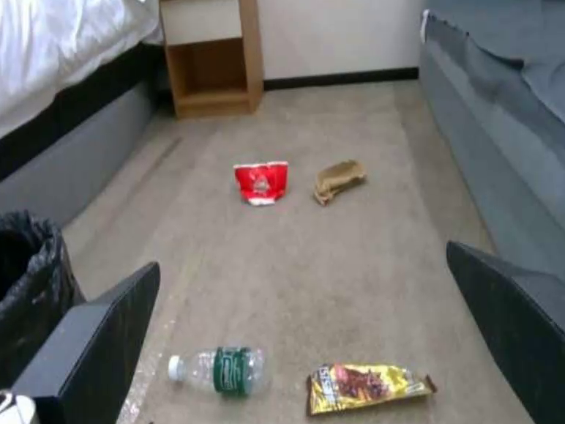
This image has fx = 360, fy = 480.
In the depth comparison of pixel (364,398) and pixel (304,272), the closer one is pixel (364,398).
Depth comparison of the bottle near (221,371) and pixel (295,115): the farther is pixel (295,115).
As the crow flies, pixel (295,115) to the bottle near (221,371) is 121 centimetres.
Pixel (322,151) lies at roughly 135 centimetres from the camera.
Between pixel (20,223) and pixel (322,151), the distance is 99 centimetres.
Along the camera's viewing axis, pixel (20,223) is 55 centimetres out.
Measured from the camera, pixel (268,9) is 188 centimetres away.
